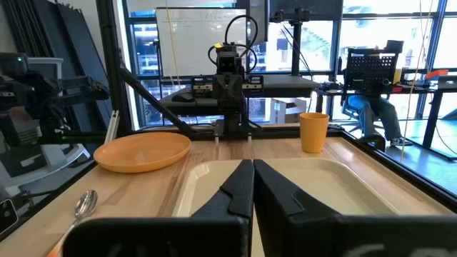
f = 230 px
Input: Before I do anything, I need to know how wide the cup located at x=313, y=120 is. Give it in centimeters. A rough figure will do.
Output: Just about 7 cm.
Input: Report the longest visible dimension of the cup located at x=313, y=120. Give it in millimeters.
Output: It's about 119 mm long.
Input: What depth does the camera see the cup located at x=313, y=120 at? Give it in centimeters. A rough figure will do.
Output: 62 cm.
